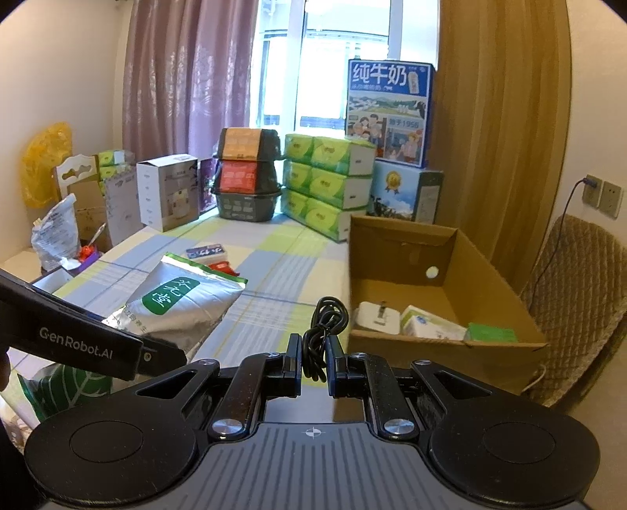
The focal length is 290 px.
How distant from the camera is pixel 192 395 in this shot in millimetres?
66

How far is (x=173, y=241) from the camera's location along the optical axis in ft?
2.196

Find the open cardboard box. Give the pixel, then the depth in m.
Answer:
[447,345], 0.227 m

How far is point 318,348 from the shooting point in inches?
5.36

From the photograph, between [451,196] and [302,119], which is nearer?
[451,196]

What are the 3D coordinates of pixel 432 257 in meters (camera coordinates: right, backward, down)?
(0.232, -0.541, -0.026)

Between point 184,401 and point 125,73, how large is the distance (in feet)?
7.543

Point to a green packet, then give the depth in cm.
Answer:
(489, 334), 25.7 cm

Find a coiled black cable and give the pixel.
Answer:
(323, 329)

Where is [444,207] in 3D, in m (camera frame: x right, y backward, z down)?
(0.402, -0.821, -0.193)

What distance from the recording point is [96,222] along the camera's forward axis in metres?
1.088

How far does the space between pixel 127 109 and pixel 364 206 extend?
6.158 ft

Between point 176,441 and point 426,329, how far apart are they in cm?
35.9

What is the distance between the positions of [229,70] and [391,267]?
1.541 meters

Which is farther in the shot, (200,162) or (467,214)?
(467,214)

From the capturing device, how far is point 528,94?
60.1 centimetres

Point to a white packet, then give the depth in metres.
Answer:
[426, 325], 0.363 metres

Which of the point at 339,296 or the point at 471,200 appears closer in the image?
the point at 339,296

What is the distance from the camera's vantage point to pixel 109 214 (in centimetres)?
111.3

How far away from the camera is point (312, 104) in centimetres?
169.7

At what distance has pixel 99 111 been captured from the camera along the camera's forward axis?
1426 millimetres
